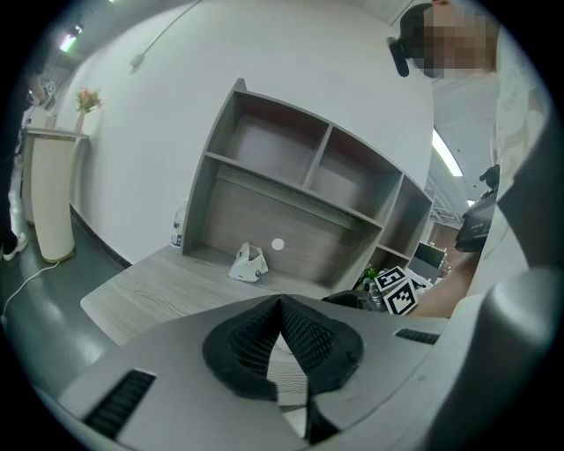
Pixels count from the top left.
Q: Give me the depth of the white bottle at 180,232.
[1] 19.5 cm
[2] 38.1 cm
[3] 74.2 cm
[4] 144.5 cm
A: [2] 38.1 cm
Q: Now find how far the spot at pixel 395,176 is from the white bottle at 180,232.
[1] 21.6 cm
[2] 79.6 cm
[3] 51.5 cm
[4] 33.4 cm
A: [2] 79.6 cm
Q: At what distance from the camera does the spot at pixel 365,239 appear?
[1] 16.5 cm
[2] 28.3 cm
[3] 48.3 cm
A: [3] 48.3 cm
Q: Depth reading at the spot at pixel 395,176?
[1] 39.9 cm
[2] 68.9 cm
A: [1] 39.9 cm
Q: The spot at pixel 267,165 and the spot at pixel 288,217: distance?
[1] 114.0 cm
[2] 21.4 cm
[3] 37.4 cm
[4] 65.3 cm
A: [2] 21.4 cm
